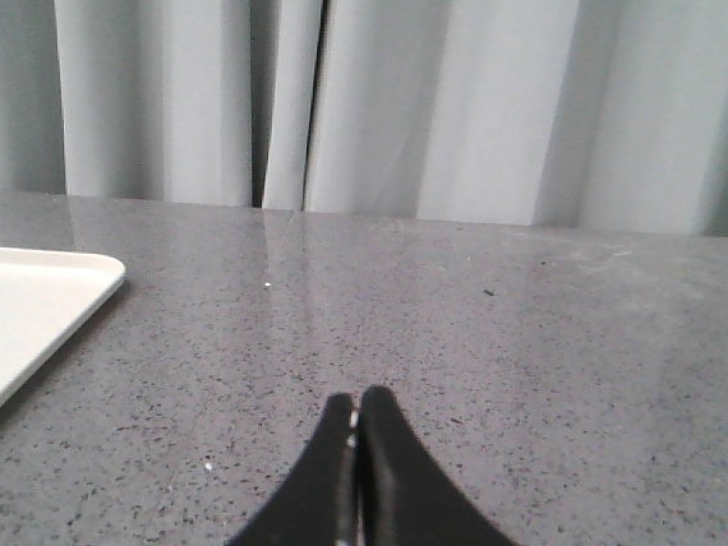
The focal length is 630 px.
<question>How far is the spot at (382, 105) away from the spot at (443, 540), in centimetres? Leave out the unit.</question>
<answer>58.3</answer>
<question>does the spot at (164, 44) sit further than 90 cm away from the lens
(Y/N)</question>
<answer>N</answer>
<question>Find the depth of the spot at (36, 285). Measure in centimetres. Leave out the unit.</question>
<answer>41.2</answer>
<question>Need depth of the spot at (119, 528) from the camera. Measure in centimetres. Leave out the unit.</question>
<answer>22.9</answer>
